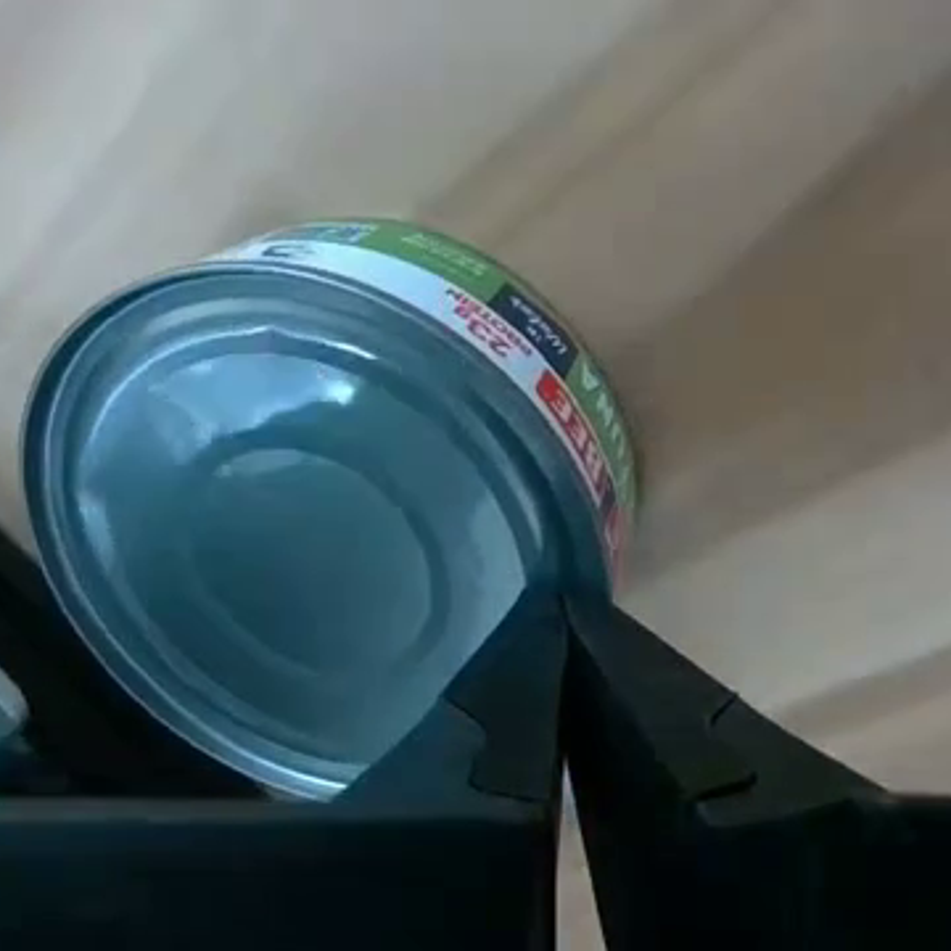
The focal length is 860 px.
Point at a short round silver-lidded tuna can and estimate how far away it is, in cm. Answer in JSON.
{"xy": [331, 447], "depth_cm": 11.0}
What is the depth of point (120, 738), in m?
0.18
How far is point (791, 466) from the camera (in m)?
0.12
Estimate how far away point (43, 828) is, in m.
0.03
